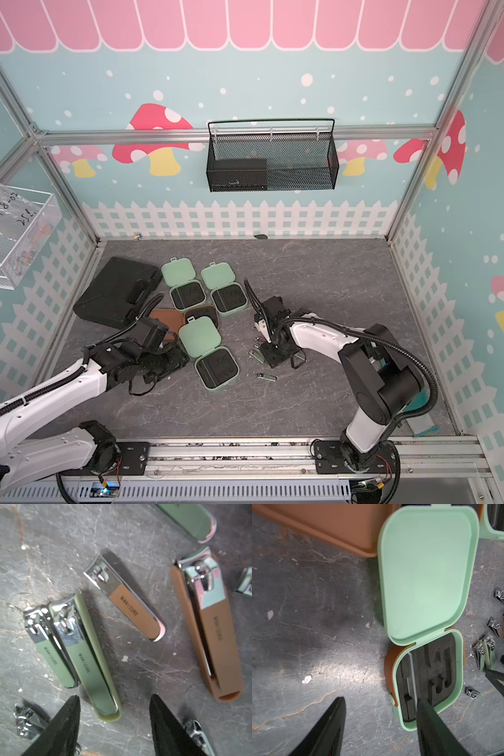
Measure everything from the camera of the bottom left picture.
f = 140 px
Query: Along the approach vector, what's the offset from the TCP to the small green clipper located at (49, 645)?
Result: Roughly 0.5 in.
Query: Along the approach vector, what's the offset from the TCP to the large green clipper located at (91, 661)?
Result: Roughly 0.4 in.
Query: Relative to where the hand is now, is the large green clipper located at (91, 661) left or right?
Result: Easy: left.
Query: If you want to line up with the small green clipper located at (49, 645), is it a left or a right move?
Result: For the small green clipper located at (49, 645), it's left.
